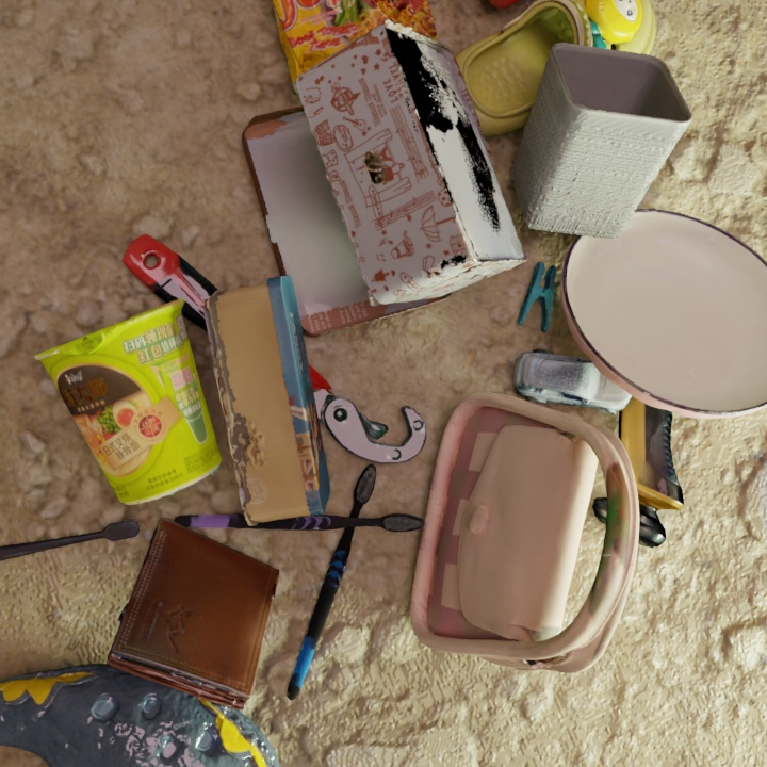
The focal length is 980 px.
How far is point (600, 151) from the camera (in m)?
0.690
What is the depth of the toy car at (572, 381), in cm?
76.5
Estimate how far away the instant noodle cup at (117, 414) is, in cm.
69.4
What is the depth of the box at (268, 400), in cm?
69.8
